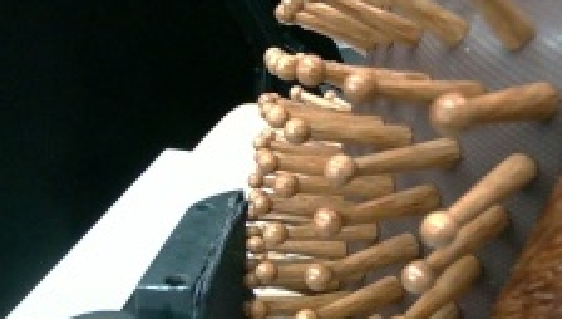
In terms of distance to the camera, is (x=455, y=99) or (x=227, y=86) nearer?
(x=455, y=99)

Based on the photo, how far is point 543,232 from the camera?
0.055 meters

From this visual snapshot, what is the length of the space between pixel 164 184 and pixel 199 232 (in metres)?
0.441

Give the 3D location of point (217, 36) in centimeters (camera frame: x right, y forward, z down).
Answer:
(-16.6, 149.7, -32.5)

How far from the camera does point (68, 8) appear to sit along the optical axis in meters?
1.285

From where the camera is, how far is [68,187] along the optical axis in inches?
51.26

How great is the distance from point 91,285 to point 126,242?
0.148 feet

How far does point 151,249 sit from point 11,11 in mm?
957

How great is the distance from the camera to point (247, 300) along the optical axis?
8.7 centimetres

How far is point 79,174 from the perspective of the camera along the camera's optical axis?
1.318m

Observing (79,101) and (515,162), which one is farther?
(79,101)

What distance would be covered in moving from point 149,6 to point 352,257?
143.4 centimetres

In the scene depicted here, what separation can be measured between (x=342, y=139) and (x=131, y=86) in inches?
54.90

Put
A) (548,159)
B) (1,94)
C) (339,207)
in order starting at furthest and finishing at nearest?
(1,94), (339,207), (548,159)

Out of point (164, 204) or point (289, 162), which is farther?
point (164, 204)

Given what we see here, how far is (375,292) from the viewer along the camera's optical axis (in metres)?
0.077

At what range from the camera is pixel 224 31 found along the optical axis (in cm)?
149.4

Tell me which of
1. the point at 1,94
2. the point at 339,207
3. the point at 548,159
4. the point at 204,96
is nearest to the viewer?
the point at 548,159

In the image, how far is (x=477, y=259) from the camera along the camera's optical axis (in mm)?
64

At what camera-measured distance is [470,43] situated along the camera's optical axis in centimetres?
6.7

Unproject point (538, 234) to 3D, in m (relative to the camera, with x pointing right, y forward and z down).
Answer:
(0.027, 0.055, 0.008)

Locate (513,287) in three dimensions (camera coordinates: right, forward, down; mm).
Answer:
(26, 57, 14)

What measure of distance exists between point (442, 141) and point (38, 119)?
1.302 m
